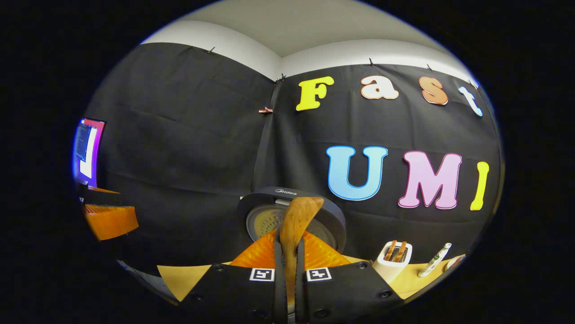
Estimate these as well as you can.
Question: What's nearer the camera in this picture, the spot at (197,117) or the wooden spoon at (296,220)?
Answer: The wooden spoon at (296,220) is nearer the lens.

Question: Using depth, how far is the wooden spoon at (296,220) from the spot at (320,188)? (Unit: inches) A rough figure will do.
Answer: Just about 27 inches.

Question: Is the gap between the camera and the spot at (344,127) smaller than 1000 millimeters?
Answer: yes

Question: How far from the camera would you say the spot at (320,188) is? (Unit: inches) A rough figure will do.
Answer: Maybe 31 inches.

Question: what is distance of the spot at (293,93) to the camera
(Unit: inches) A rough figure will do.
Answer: About 41 inches from the camera.

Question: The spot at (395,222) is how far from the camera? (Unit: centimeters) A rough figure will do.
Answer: I'd say 51 centimeters.

